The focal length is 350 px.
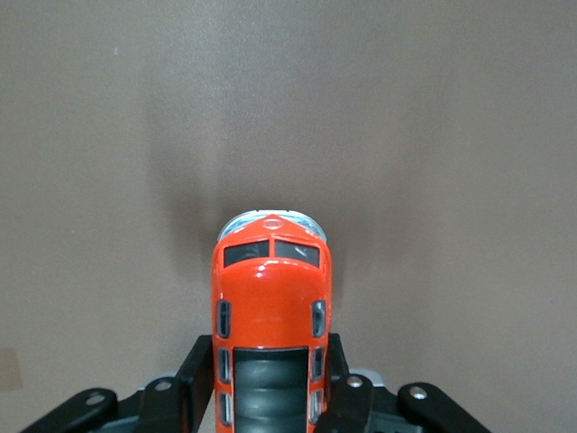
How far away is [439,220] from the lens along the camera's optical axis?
0.175 m

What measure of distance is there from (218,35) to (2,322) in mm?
172

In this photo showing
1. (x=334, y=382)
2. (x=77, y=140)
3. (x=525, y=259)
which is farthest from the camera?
(x=525, y=259)

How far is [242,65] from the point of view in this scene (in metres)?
0.157

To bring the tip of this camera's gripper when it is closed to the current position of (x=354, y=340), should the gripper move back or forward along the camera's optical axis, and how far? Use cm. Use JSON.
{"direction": "forward", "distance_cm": 1.9}

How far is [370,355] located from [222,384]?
8.9 cm

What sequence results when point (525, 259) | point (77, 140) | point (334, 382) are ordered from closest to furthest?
1. point (334, 382)
2. point (77, 140)
3. point (525, 259)

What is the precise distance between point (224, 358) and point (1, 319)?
0.413ft

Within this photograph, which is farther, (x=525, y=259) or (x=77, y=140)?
(x=525, y=259)

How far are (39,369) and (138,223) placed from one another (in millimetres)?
92

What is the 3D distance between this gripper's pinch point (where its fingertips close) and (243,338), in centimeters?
4.7

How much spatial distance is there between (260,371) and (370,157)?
10.6cm

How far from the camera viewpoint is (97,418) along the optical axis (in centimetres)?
10.1

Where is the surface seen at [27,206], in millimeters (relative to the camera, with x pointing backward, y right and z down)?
(-162, -123, -7)

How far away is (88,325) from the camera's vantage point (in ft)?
0.567

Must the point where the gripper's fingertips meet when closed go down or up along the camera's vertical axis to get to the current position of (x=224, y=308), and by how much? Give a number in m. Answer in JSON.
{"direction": "up", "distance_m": 0.031}

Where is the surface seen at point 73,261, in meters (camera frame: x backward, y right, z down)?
(-0.167, -0.105, 0.020)

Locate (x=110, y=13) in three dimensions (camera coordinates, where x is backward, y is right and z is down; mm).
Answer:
(-150, -79, -90)

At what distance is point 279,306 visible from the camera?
0.401 ft

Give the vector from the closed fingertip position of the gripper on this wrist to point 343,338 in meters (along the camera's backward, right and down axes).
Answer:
(-0.018, 0.037, 0.000)

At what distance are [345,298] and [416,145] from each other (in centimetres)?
8.3

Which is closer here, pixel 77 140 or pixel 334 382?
pixel 334 382

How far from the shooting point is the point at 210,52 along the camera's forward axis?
6.12 inches

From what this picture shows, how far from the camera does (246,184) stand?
0.166 metres

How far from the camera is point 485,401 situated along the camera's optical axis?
194 millimetres

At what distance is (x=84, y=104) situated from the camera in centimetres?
15.6

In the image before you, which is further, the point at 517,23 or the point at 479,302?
the point at 479,302
